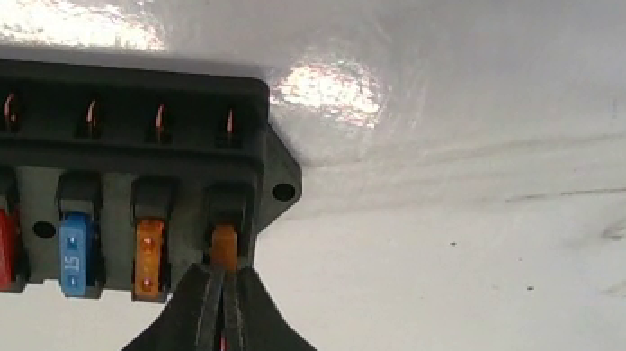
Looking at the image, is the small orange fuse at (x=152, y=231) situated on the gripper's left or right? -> Left.
